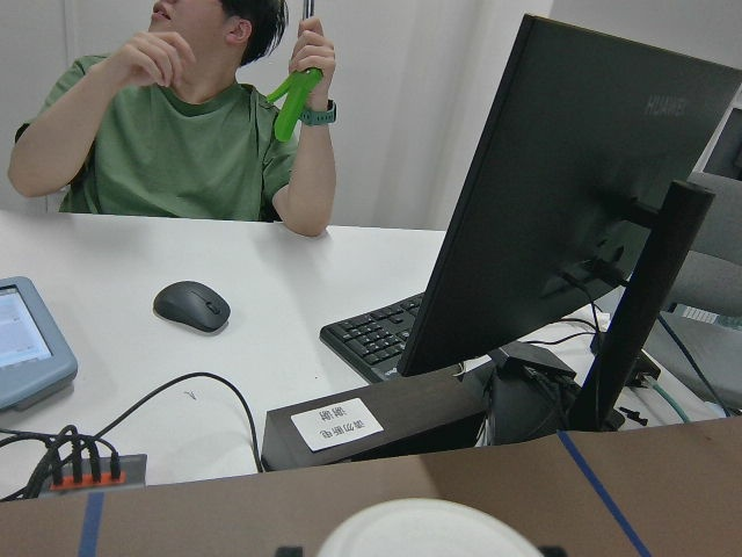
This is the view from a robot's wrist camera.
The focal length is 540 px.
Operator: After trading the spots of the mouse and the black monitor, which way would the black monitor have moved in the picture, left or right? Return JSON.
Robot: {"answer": "left"}
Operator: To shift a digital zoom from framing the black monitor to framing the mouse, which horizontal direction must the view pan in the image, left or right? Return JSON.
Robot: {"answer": "left"}
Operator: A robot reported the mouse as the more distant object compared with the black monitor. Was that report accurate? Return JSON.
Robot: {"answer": "yes"}
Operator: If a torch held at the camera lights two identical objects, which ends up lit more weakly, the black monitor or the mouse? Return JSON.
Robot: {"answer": "the mouse"}
